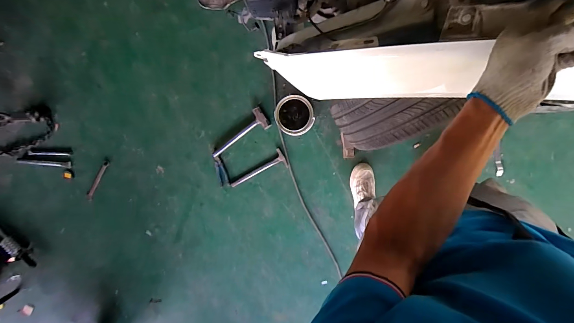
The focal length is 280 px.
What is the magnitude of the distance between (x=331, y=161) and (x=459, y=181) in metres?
0.997

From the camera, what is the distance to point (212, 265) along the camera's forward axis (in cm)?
144.2

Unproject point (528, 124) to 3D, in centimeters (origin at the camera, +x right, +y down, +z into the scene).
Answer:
(103.8, -16.0, 120.0)

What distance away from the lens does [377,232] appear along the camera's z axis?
349mm

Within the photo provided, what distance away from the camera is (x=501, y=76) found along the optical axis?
0.322 meters

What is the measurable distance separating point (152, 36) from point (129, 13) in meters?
0.145

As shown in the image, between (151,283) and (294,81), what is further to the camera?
(151,283)

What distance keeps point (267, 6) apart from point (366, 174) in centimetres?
85.3

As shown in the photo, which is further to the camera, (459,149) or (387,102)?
(387,102)

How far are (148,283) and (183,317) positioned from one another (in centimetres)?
25.4

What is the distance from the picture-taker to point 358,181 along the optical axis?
4.178 feet

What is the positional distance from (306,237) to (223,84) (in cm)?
84.7

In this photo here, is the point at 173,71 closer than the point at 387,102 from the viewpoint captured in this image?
No

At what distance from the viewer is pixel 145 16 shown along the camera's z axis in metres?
1.374

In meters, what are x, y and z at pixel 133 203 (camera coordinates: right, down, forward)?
(-0.767, 0.209, 1.393)

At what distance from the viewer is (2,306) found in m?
1.352

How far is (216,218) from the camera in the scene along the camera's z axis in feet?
4.695

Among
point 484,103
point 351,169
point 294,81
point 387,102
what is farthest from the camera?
point 351,169

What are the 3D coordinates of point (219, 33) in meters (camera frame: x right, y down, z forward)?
(-0.319, -0.601, 1.314)

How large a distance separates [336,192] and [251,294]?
0.676 metres

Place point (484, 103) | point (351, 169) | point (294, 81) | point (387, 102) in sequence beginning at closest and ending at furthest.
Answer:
1. point (484, 103)
2. point (294, 81)
3. point (387, 102)
4. point (351, 169)

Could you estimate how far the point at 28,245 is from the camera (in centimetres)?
130.5

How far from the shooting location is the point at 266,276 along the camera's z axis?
1419 mm
